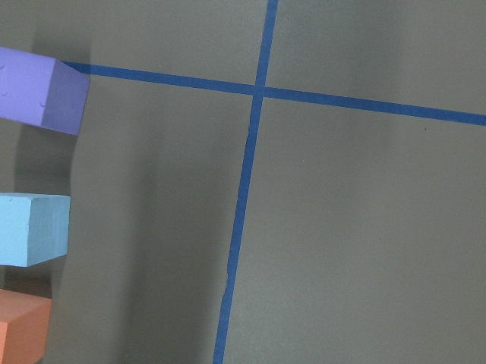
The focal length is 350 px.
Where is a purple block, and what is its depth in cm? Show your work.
Location: (42, 91)
Endpoints: (31, 124), (46, 57)
Span in the image = √((46 − 31)² + (124 − 57)²) = 69 px
Real span ≈ 6.0 cm
Depth = focal length × real span / span in the image = 350 × 6.0 / 69 = 30.4 cm
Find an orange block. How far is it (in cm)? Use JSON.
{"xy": [24, 312], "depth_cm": 32.4}
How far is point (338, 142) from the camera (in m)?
0.344
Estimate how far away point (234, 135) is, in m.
0.351
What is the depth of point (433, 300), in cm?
33.7
